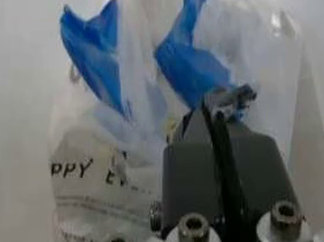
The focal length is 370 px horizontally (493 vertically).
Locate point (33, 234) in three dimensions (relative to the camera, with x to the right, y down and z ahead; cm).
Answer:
(-20.6, 13.8, 60.6)

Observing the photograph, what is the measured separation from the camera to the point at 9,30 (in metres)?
0.555

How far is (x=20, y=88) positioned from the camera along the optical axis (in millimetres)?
567

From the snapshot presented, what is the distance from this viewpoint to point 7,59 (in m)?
0.565

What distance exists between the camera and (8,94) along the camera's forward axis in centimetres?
57.6

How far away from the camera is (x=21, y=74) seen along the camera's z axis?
56.1cm

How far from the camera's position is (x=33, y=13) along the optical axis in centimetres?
53.5

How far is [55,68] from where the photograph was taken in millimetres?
539

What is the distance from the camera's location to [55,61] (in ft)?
1.761

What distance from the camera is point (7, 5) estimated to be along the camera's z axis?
549 millimetres
